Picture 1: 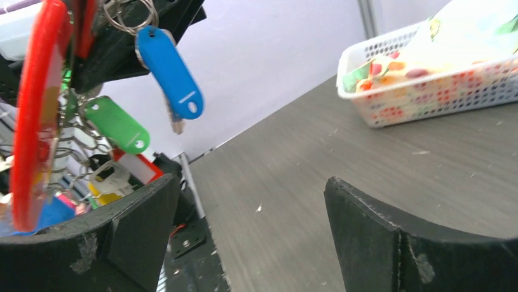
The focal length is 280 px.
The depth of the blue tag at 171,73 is 4.7 inches.
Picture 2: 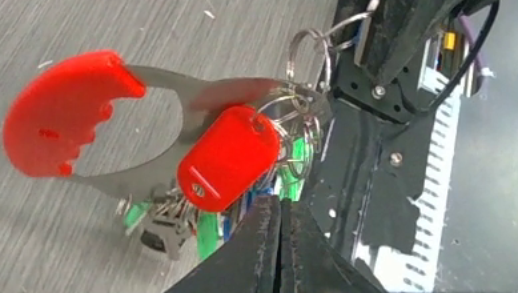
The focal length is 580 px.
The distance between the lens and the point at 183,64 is 16.0 inches.
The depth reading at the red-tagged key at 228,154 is 7.2 inches.
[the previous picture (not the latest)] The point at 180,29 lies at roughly 8.3 inches from the camera.
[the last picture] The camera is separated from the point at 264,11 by 17.7 inches.
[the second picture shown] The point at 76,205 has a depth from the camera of 13.5 inches.
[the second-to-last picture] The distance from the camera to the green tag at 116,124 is 6.7 inches.
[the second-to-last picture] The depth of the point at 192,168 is 29.2 inches.
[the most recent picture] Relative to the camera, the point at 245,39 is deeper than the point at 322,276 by 13.5 inches.
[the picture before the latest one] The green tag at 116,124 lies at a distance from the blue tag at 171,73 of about 2.9 inches.
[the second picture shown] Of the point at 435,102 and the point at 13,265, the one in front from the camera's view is the point at 13,265.
